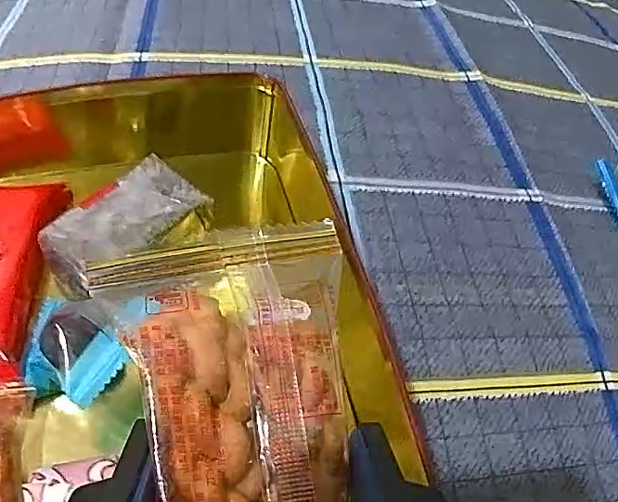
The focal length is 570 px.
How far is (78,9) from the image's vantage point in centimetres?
36.0

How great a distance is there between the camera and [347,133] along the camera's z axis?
0.299 metres

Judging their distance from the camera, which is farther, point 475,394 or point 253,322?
point 475,394

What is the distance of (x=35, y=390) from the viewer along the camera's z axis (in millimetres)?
174

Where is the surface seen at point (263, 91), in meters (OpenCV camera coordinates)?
(-0.019, -0.068, 0.236)

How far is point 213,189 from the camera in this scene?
0.836 ft

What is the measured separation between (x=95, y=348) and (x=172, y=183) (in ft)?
0.252

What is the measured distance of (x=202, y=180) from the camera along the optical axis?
25.7cm

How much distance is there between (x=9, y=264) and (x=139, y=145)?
0.085 meters

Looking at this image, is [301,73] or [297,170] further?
[301,73]

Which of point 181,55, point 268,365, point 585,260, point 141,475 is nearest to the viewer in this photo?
point 141,475

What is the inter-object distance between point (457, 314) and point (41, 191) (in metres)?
0.183

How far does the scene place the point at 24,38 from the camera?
331mm

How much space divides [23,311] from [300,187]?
11.5 centimetres

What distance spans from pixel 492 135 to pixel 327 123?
0.327 feet

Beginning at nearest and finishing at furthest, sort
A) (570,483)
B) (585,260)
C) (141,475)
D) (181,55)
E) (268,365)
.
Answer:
(141,475) < (268,365) < (570,483) < (585,260) < (181,55)

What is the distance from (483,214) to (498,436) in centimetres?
11.6

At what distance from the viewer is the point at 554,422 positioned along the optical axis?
0.205m

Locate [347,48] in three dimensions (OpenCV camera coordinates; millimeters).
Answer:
(27, -133, 359)

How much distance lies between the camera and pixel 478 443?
0.643ft

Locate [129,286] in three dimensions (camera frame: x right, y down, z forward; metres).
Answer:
(-0.041, 0.008, 0.126)

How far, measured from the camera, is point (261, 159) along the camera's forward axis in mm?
264

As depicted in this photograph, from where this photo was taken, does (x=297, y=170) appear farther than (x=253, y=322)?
Yes
